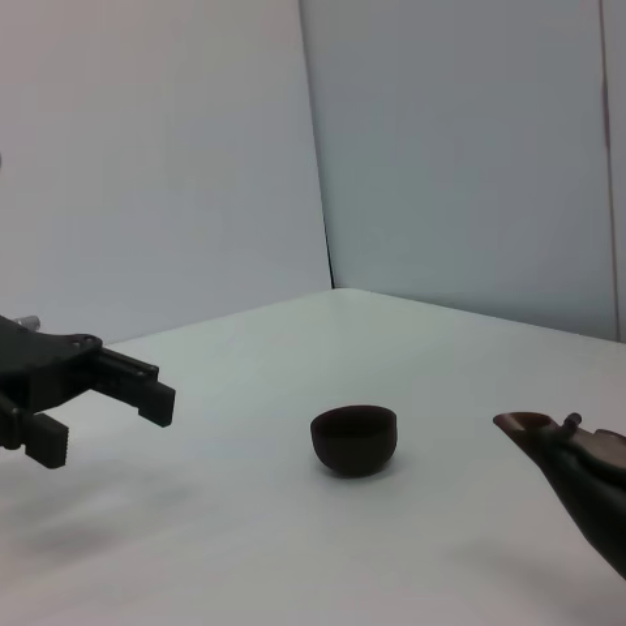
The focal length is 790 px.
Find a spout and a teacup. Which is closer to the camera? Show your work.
Spout: pixel (554, 438), depth ≈ 25.2 cm
Teacup: pixel (355, 438), depth ≈ 44.7 cm
Comparison: 25.2 < 44.7
Answer: spout
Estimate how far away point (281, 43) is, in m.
0.871
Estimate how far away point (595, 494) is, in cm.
24.4
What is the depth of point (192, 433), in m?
0.552
